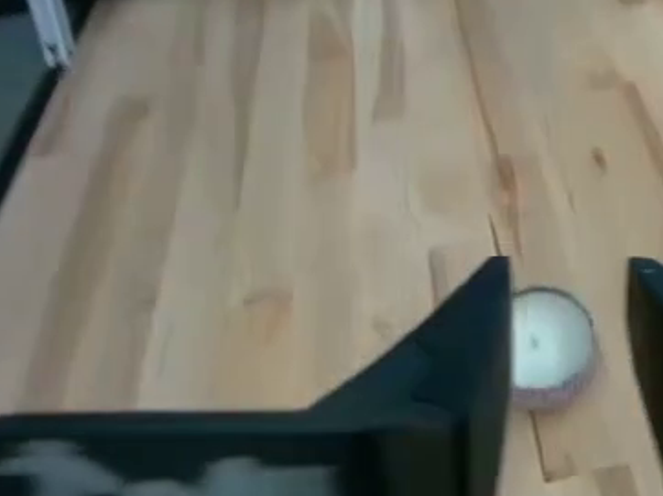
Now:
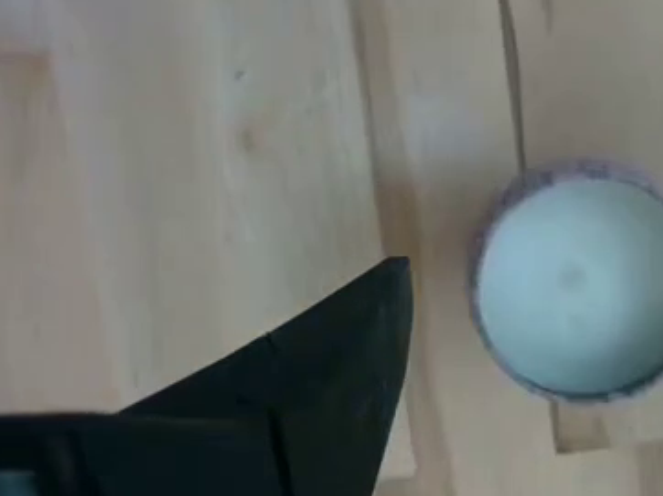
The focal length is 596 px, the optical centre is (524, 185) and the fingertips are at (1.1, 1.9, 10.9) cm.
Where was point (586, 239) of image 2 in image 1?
[538, 323]
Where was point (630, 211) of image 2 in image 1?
[557, 307]
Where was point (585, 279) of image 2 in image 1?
[540, 343]
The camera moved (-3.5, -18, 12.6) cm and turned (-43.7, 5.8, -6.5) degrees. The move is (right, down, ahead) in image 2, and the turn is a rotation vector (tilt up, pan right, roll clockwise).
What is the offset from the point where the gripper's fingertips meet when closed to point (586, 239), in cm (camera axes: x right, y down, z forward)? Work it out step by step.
Same point in image 1: (538, 323)
Lens distortion: small
With the camera's turn undone = (538, 323) rotated by (43.7, -5.8, 6.5) degrees = (484, -171)
Parallax in y = -171 − 239 = -410 px
Pixels from centre = -171 − 185 = -356 px
Depth = (focal length × move down − pixels from centre × move ahead) / parallax = (596 × (-18) − (-356) × 12.6) / (-410) = (-10728 − (-4485.6)) / (-410) = -6242.4 / (-410) = 15.2 cm
Right of the camera = (x − centre x) × depth / focal length = (586 − 524) × 15.2 / 596 = 1.6 cm
Down from the camera = (y − centre y) × depth / focal length = (239 − 185) × 15.2 / 596 = 1.4 cm
From the fingertips = (right, down, depth) − fingertips = (1.6, 1.4, 15.2) − (1.1, 1.9, 10.9) = (0.5, -0.5, 4.3) cm
Would closing now pinch that exact spot? no
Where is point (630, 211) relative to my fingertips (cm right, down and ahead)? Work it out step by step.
Same point in image 1: (557, 307)
Lens distortion: small
With the camera's turn undone = (557, 307) rotated by (43.7, -5.8, 6.5) degrees = (508, -189)
Parallax in y = -189 − 211 = -400 px
Pixels from centre = -189 − 185 = -374 px
Depth = (focal length × move down − pixels from centre × move ahead) / parallax = (596 × (-18) − (-374) × 12.6) / (-400) = (-10728 − (-4712.4)) / (-400) = -6015.6 / (-400) = 15.0 cm
Right of the camera = (x − centre x) × depth / focal length = (630 − 524) × 15.0 / 596 = 2.7 cm
Down from the camera = (y − centre y) × depth / focal length = (211 − 185) × 15.0 / 596 = 0.7 cm
From the fingertips = (right, down, depth) − fingertips = (2.7, 0.7, 15.0) − (1.1, 1.9, 10.9) = (1.6, -1.2, 4.1) cm
Would closing now pinch that exact spot? no
